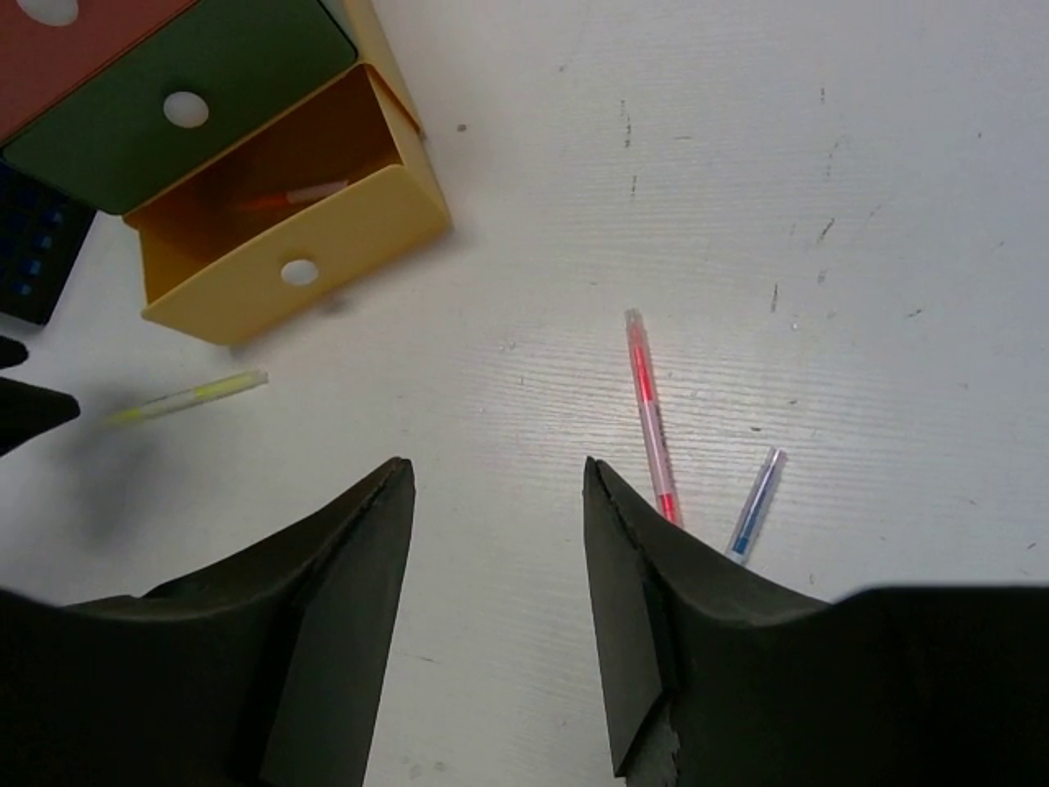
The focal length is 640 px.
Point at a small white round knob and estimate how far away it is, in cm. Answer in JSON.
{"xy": [187, 110], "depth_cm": 34.0}
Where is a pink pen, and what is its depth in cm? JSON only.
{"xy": [658, 451], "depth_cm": 32.3}
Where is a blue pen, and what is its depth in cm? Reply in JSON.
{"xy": [751, 517], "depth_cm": 30.3}
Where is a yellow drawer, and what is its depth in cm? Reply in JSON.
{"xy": [231, 269], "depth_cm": 36.8}
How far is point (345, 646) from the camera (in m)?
0.093
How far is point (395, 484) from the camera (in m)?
0.127
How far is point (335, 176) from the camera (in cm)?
43.8
